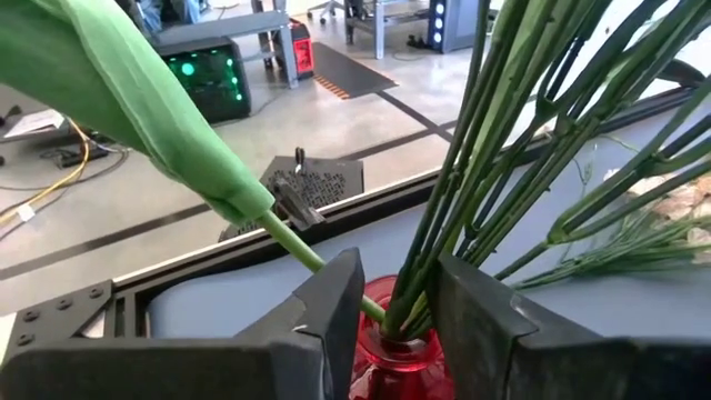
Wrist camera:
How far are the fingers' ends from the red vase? It measures 32 mm.
